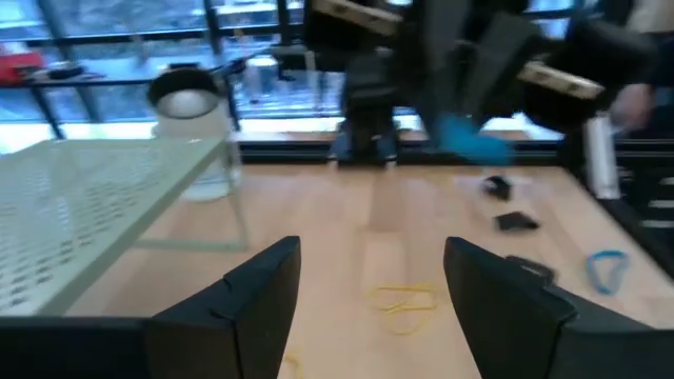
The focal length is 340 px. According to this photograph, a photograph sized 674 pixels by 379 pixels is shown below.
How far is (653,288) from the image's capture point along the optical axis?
35.3 centimetres

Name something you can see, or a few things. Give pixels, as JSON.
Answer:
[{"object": "yellow band", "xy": [405, 300]}]

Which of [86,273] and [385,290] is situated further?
[385,290]

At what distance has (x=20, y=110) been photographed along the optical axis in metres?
3.030

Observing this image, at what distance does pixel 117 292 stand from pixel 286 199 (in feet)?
0.840

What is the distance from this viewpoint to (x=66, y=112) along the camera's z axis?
10.193ft

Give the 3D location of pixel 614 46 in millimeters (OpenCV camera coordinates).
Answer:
(141, -75, 173)

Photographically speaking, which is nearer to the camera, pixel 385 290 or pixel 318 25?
pixel 318 25

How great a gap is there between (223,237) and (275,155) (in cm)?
23.2

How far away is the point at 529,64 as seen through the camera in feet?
0.581

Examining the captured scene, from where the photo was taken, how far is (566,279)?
0.371 m

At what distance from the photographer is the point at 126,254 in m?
0.449

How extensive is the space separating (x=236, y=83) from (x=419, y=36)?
7.436 feet

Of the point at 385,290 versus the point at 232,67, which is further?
the point at 232,67

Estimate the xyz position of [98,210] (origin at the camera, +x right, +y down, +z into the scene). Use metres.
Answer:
(-0.184, 0.013, 0.258)

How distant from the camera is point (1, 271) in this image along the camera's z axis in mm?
203

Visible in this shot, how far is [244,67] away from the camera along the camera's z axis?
2307 millimetres

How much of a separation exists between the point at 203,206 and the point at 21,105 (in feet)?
12.091
